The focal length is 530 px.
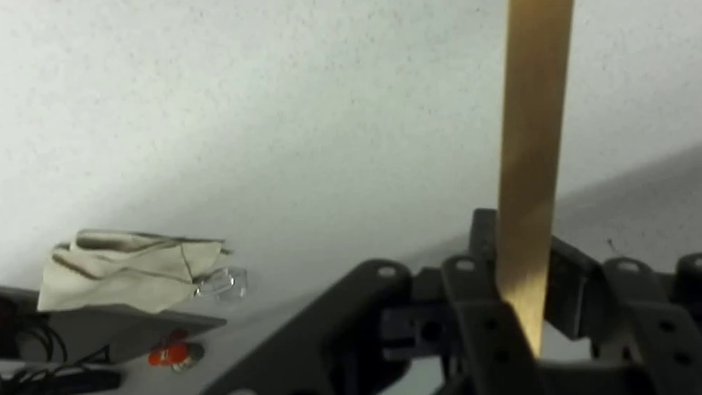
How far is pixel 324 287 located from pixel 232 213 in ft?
0.855

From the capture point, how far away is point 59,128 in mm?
377

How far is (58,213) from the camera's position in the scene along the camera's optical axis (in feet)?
1.592

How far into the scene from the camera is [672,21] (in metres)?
0.322

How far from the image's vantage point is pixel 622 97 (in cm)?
39.2

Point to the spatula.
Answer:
(539, 81)

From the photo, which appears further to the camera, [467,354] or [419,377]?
[419,377]

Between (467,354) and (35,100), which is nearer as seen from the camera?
(467,354)

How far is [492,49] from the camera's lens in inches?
13.22

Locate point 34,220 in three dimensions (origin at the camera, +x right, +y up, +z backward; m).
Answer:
(-0.277, -0.019, -0.493)

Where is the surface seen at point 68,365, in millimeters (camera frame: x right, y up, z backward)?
(-481, -286, -966)

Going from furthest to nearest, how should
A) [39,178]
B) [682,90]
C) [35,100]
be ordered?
[39,178] → [682,90] → [35,100]

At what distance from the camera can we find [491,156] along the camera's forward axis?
45.7 cm

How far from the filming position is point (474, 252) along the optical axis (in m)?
0.134

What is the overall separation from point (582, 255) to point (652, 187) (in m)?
0.454

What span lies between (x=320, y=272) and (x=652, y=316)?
59.5 cm

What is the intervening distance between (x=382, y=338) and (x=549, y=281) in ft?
0.160

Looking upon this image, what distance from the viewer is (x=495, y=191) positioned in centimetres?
51.5
